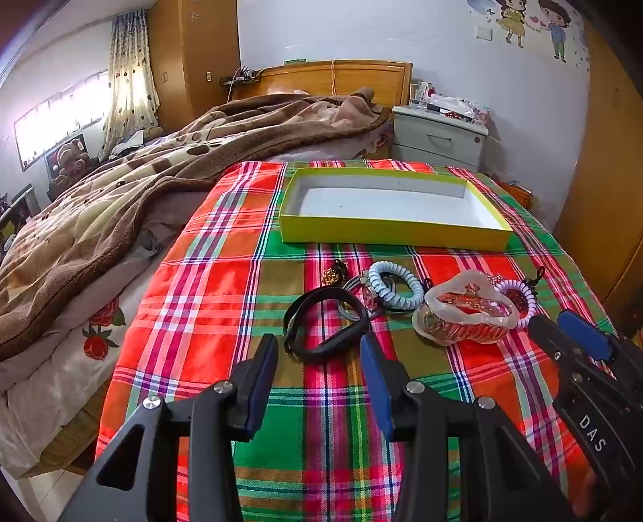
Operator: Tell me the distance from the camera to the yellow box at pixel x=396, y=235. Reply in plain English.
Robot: The yellow box at pixel x=396, y=235 lies at roughly 253 millimeters from the camera.
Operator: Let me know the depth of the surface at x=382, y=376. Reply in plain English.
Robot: Seen from the camera, the surface at x=382, y=376 lies at a depth of 84 millimeters.
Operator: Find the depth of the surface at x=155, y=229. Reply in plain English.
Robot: The distance between the camera and the surface at x=155, y=229 comes out to 419 millimeters.
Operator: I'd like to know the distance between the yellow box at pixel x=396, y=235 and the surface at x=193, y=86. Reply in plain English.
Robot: The distance of the yellow box at pixel x=396, y=235 from the surface at x=193, y=86 is about 2074 millimeters.
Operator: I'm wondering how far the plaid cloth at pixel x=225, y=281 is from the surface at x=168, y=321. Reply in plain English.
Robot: In the real scene, the surface at x=168, y=321 and the plaid cloth at pixel x=225, y=281 are separated by 68 millimeters, point to point.
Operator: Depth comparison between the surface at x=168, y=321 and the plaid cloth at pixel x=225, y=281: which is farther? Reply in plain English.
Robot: In terms of distance to the camera, between the surface at x=168, y=321 and the plaid cloth at pixel x=225, y=281 the larger belongs to the plaid cloth at pixel x=225, y=281.
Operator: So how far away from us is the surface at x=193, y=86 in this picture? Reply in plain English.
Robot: The surface at x=193, y=86 is at a depth of 1320 millimeters.
